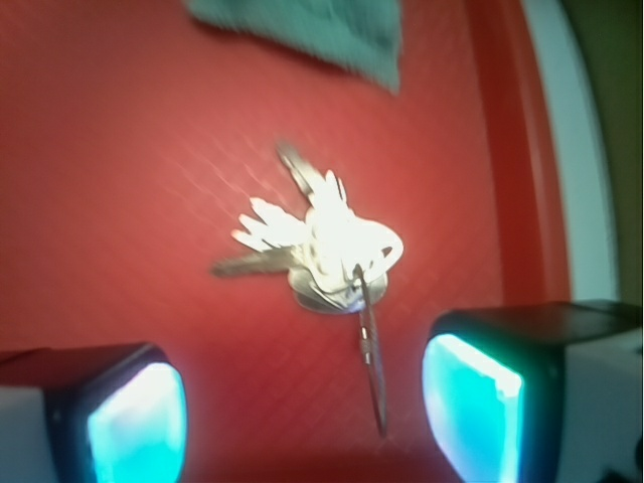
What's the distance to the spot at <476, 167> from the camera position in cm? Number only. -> 13.0
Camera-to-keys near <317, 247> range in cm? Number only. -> 12.4
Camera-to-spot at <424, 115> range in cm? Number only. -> 13.1
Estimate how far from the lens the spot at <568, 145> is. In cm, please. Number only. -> 13.6
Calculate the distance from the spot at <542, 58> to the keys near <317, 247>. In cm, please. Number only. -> 13.3
